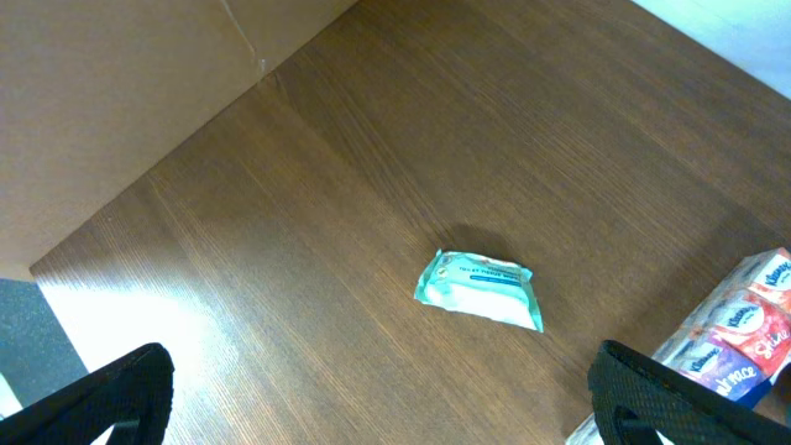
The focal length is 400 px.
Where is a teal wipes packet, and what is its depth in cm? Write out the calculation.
Location: (476, 284)
Endpoints: (423, 273), (535, 299)
Span in the image = √((535 - 423)² + (299 - 273)²) = 115 px
Physical span ≈ 11.2 cm
Depth = focal length × physical span / span in the image = 400 × 11.2 / 115 = 39.0 cm
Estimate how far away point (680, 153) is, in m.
0.457
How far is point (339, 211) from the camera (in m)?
0.478
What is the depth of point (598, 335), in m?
0.410
